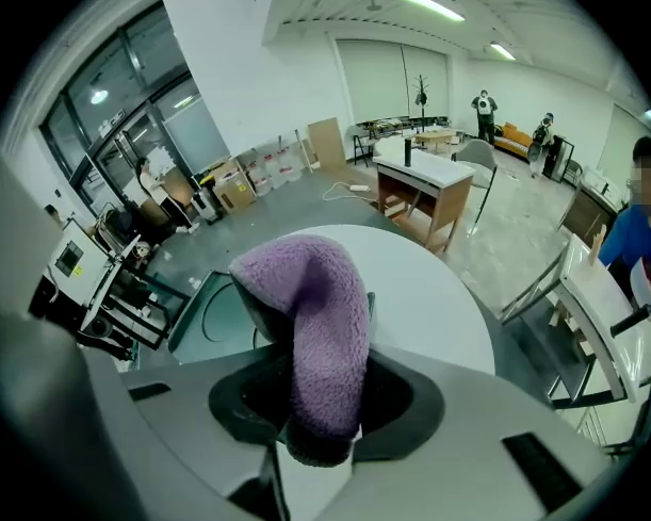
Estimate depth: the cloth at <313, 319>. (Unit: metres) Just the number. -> 0.08
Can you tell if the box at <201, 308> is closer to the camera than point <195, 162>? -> yes
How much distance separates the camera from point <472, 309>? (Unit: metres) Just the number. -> 0.16
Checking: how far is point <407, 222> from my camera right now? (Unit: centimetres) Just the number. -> 144
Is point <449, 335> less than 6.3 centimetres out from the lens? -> no
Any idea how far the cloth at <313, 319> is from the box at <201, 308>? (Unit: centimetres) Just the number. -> 21
